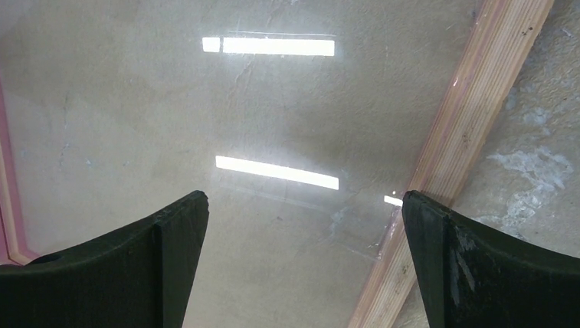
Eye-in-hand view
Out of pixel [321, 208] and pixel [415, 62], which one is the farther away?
pixel [321, 208]
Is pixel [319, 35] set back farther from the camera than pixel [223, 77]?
No.
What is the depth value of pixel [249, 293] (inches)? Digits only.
9.3
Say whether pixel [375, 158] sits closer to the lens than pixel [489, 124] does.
No.
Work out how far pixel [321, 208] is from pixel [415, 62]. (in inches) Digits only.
3.6
